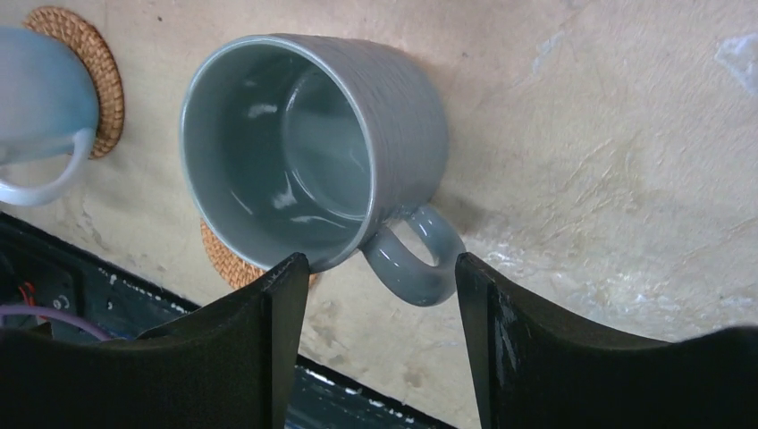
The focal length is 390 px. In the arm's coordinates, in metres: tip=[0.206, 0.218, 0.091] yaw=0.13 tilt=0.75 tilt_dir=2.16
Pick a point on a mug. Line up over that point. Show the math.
Mug: at (314, 143)
Going straight down, the gripper lands at: (384, 258)
Gap right in the image ≈ -0.064 m
Gap up in the image ≈ 0.041 m
Image right, in the arm's axes = (cos(yaw), sin(yaw)) = (cos(0.13), sin(0.13)) = (0.992, 0.130)
Image up, in the arm's axes = (-sin(yaw), cos(yaw)) = (-0.130, 0.992)
Move = gap right · image right + gap up · image up = -0.064 · (0.992, 0.130) + 0.041 · (-0.130, 0.992) = (-0.069, 0.032) m
New position = tip + move = (0.206, 0.218) + (-0.069, 0.032) = (0.137, 0.250) m
Length of the move = √((-0.069)² + 0.032²) = 0.076 m
Lined up before moving (within 0.02 m)? 0.076 ≥ 0.02, so no
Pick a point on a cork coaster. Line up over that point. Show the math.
Cork coaster: at (54, 21)
Going straight down, the gripper lands at: (384, 258)
Gap right in the image ≈ -0.276 m
Gap up in the image ≈ 0.123 m
Image right, in the arm's axes = (cos(yaw), sin(yaw)) = (cos(0.13), sin(0.13)) = (0.992, 0.130)
Image up, in the arm's axes = (-sin(yaw), cos(yaw)) = (-0.130, 0.992)
Move = gap right · image right + gap up · image up = -0.276 · (0.992, 0.130) + 0.123 · (-0.130, 0.992) = (-0.290, 0.086) m
New position = tip + move = (0.206, 0.218) + (-0.290, 0.086) = (-0.084, 0.304) m
Length of the move = √((-0.290)² + 0.086²) = 0.302 m
Lined up before moving (within 0.02 m)? 0.302 ≥ 0.02, so no
